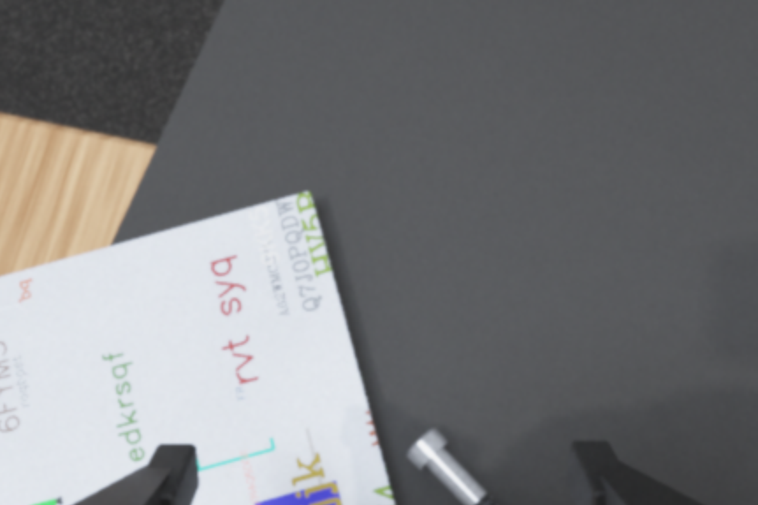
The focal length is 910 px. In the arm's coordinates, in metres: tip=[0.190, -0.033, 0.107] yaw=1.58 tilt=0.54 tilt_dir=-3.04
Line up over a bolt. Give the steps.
Bolt: at (465, 486)
Going straight down, the gripper lands at: (400, 486)
Gap right in the image ≈ 0.015 m
Gap up in the image ≈ -0.001 m
Image right, in the arm's axes = (cos(yaw), sin(yaw)) = (cos(1.58), sin(1.58)) = (-0.009, 1.000)
Image up, in the arm's axes = (-sin(yaw), cos(yaw)) = (-1.000, -0.009)
Move = gap right × image right + gap up × image up = 0.015 × (-0.009, 1.000) + (-0.001) × (-1.000, -0.009) = (0.001, 0.015) m
Goal = tip + move = (0.190, -0.033) + (0.001, 0.015) = (0.191, -0.018) m
Distance to move = √(0.001² + 0.015²) = 0.015 m
Lined up before moving (within 0.02 m)? 0.015 < 0.02, so yes
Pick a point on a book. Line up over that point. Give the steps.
Book: at (29, 446)
Going straight down, the gripper lands at: (400, 486)
Gap right in the image ≈ -0.085 m
Gap up in the image ≈ 0.010 m
Image right, in the arm's axes = (cos(yaw), sin(yaw)) = (cos(1.58), sin(1.58)) = (-0.009, 1.000)
Image up, in the arm's axes = (-sin(yaw), cos(yaw)) = (-1.000, -0.009)
Move = gap right × image right + gap up × image up = -0.085 × (-0.009, 1.000) + 0.010 × (-1.000, -0.009) = (-0.009, -0.085) m
Goal = tip + move = (0.190, -0.033) + (-0.009, -0.085) = (0.181, -0.118) m
Distance to move = √((-0.009)² + (-0.085)²) = 0.085 m
Lined up before moving (within 0.02 m)? 0.085 ≥ 0.02, so no
